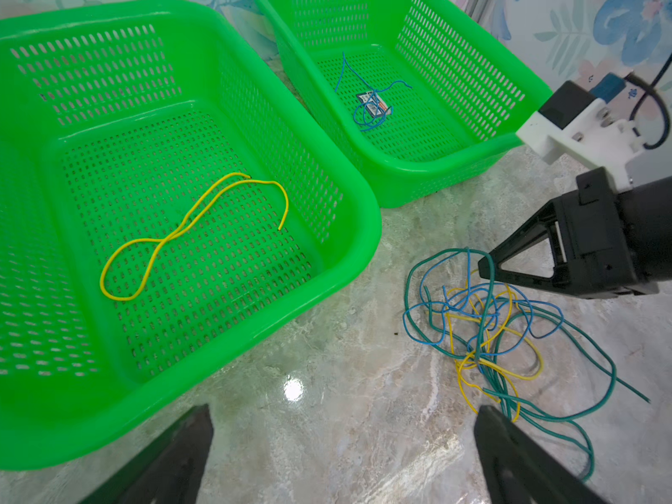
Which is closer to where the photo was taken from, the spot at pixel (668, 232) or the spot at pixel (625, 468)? the spot at pixel (668, 232)
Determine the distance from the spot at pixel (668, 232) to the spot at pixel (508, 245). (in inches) approx. 3.7 inches
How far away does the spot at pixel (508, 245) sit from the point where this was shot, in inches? approx. 9.0 inches
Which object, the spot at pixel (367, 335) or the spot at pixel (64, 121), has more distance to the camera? the spot at pixel (64, 121)
